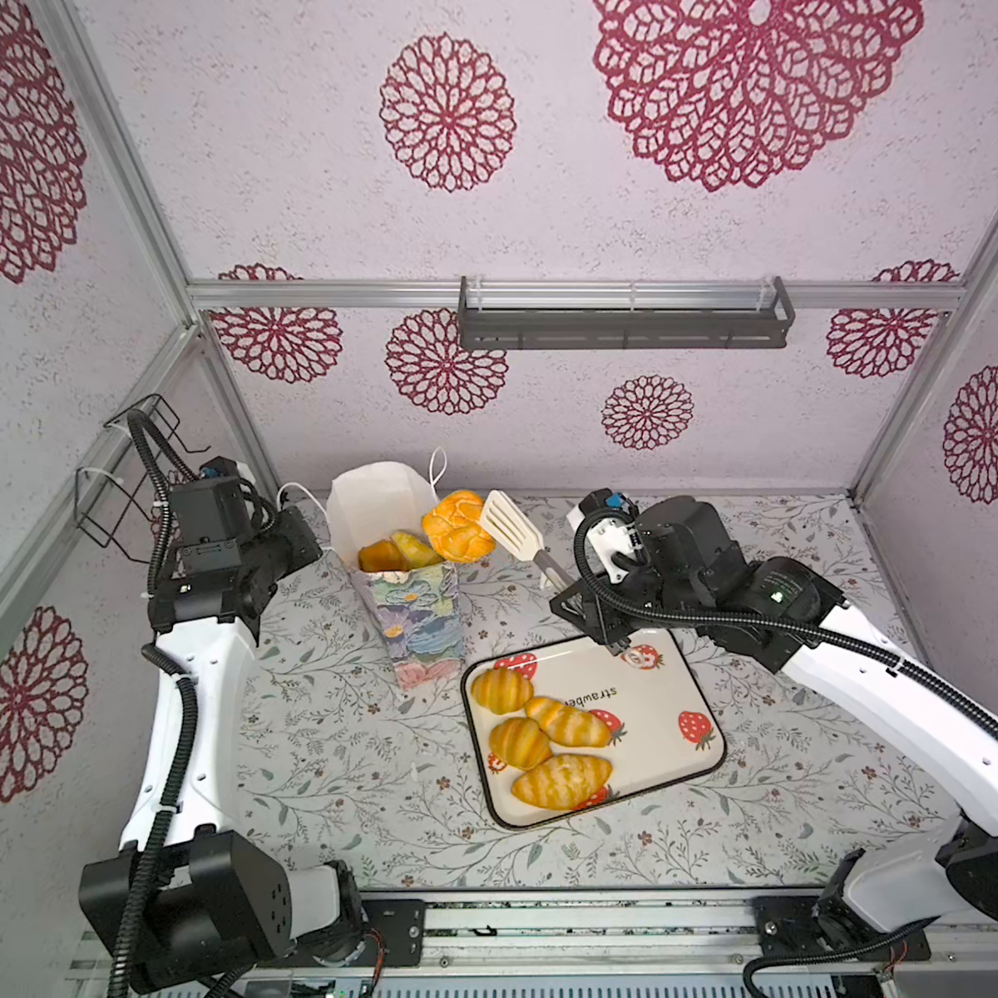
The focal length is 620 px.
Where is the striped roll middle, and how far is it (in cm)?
(579, 727), 89.2 cm
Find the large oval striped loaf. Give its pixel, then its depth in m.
(562, 781), 0.832 m
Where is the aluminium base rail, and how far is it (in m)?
(706, 946), 0.765 m
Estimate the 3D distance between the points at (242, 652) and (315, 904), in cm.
28.0
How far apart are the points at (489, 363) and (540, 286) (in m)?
0.171
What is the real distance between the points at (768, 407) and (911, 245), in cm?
31.9
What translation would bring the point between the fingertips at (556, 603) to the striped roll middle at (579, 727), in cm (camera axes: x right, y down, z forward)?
3.7, 19.4, 19.6
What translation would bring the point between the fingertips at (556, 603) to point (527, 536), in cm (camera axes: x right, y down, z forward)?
-3.3, -7.5, -0.3
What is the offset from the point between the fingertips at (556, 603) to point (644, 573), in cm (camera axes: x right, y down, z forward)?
8.4, -3.7, -9.1
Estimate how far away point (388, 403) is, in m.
1.119
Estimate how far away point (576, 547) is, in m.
0.546
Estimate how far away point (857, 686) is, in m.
0.456
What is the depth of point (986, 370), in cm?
94.6
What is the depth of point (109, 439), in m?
0.789
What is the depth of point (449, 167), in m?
0.827
